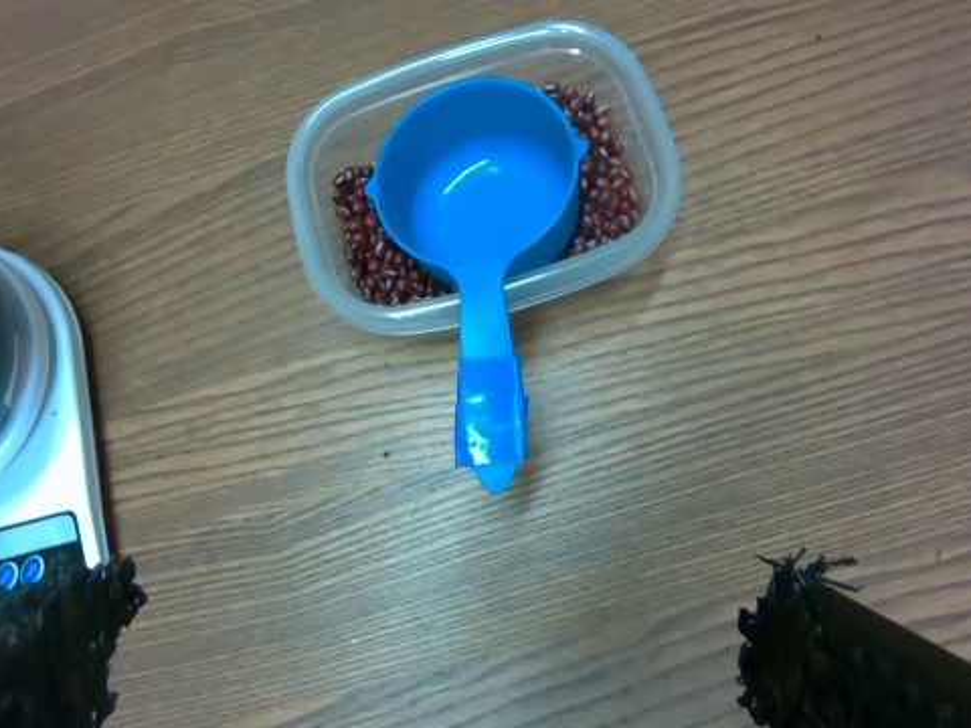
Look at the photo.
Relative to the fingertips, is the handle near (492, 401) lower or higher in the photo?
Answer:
Higher
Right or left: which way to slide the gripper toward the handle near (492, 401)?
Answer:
Right
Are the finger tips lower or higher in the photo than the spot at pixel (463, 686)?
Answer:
Higher
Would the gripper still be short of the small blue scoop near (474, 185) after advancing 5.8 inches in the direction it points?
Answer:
Yep
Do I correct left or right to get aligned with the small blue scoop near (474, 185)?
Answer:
Right
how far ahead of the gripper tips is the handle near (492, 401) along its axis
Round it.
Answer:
6 inches
